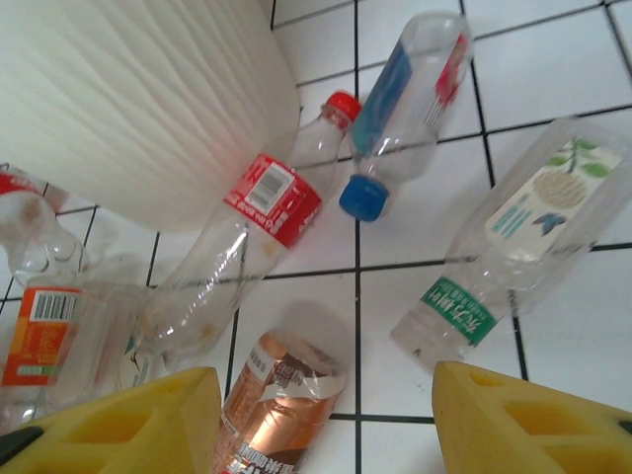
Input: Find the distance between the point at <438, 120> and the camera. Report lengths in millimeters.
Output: 280 millimeters
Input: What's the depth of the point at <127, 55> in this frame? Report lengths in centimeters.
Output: 20.7 centimeters
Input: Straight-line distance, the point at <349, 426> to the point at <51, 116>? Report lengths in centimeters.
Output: 25.3 centimeters
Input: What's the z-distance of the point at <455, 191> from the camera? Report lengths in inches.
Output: 11.2 inches
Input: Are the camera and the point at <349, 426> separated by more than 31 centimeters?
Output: no
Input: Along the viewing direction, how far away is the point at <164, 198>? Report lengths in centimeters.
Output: 30.3 centimeters
